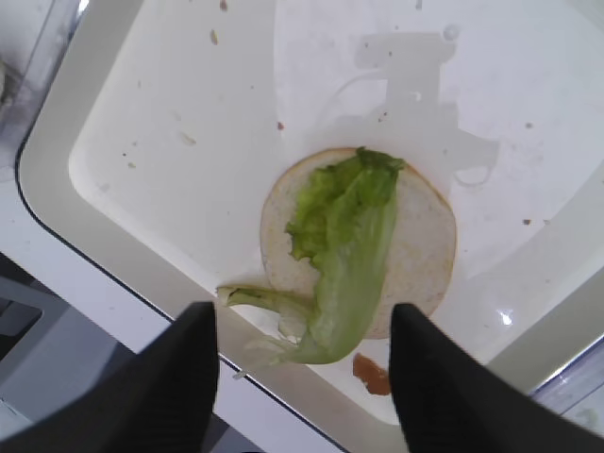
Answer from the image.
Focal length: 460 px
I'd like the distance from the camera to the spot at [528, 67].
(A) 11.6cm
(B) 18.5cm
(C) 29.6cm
B
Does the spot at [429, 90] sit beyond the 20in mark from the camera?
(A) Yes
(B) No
B
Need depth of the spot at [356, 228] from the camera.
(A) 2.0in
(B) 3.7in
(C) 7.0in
C
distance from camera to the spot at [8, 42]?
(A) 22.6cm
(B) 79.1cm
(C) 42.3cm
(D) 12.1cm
A
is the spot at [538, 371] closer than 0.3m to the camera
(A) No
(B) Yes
B
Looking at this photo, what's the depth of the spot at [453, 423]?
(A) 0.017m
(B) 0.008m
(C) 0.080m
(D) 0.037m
C
